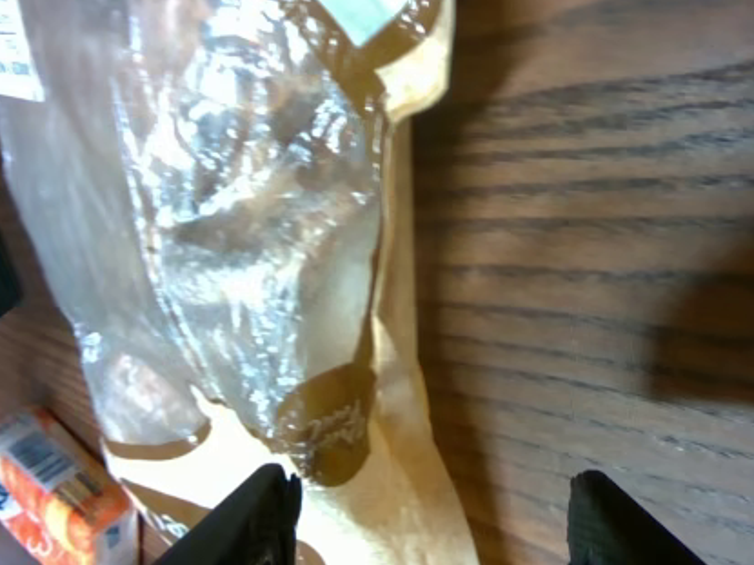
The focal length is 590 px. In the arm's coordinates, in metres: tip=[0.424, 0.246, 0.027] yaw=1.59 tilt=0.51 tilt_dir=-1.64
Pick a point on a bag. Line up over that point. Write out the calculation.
Bag: at (235, 195)
Going straight down, the gripper lands at: (525, 400)
Offset right in the picture ~ -0.036 m
Offset up in the picture ~ 0.046 m
Picture right, in the arm's axes = (cos(yaw), sin(yaw)) = (cos(1.59), sin(1.59)) = (-0.019, 1.000)
Picture up, in the arm's axes = (-sin(yaw), cos(yaw)) = (-1.000, -0.019)
Move = offset right * picture right + offset up * picture up = -0.036 * (-0.019, 1.000) + 0.046 * (-1.000, -0.019) = (-0.045, -0.037) m
New position = tip + move = (0.424, 0.246) + (-0.045, -0.037) = (0.379, 0.209) m
Distance to move = sqrt((-0.045)**2 + (-0.037)**2) = 0.058 m
Already lined up (within 0.02 m)? 0.058 >= 0.02, so no
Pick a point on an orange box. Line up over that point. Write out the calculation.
Orange box: at (53, 493)
Going straight down, the gripper lands at: (525, 400)
Offset right in the picture ~ -0.182 m
Offset up in the picture ~ -0.092 m
Picture right, in the arm's axes = (cos(yaw), sin(yaw)) = (cos(1.59), sin(1.59)) = (-0.019, 1.000)
Picture up, in the arm's axes = (-sin(yaw), cos(yaw)) = (-1.000, -0.019)
Move = offset right * picture right + offset up * picture up = -0.182 * (-0.019, 1.000) + (-0.092) * (-1.000, -0.019) = (0.095, -0.180) m
New position = tip + move = (0.424, 0.246) + (0.095, -0.180) = (0.519, 0.066) m
Distance to move = sqrt(0.095**2 + (-0.180)**2) = 0.204 m
Already lined up (within 0.02 m)? 0.204 >= 0.02, so no
